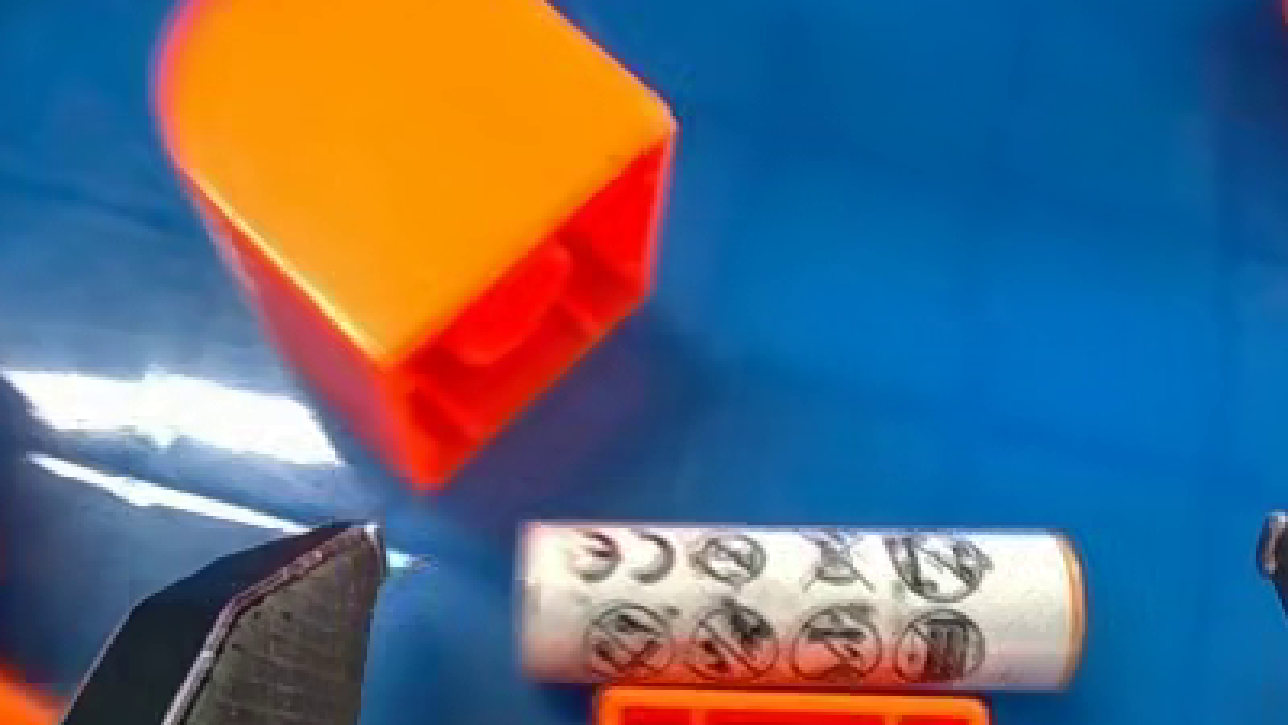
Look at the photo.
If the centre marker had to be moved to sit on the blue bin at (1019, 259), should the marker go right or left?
Right.
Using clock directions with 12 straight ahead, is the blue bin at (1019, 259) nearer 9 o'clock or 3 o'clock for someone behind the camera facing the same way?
3 o'clock.
